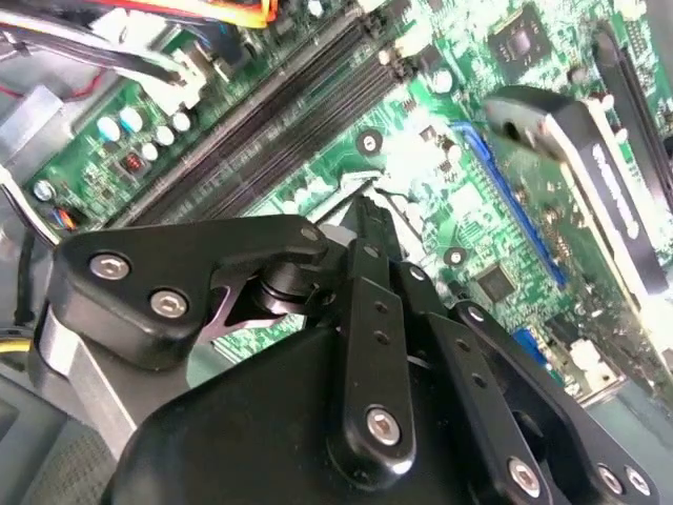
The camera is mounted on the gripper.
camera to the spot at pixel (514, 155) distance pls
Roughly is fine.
about 15 centimeters
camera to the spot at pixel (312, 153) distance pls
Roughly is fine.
about 18 centimeters
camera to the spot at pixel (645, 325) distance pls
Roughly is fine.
about 15 centimeters
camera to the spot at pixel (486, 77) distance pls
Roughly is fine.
about 17 centimeters
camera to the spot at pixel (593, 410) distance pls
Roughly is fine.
about 21 centimeters
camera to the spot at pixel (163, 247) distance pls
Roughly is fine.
about 8 centimeters
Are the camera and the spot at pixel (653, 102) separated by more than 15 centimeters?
yes
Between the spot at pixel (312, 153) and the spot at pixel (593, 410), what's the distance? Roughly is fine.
about 19 centimeters
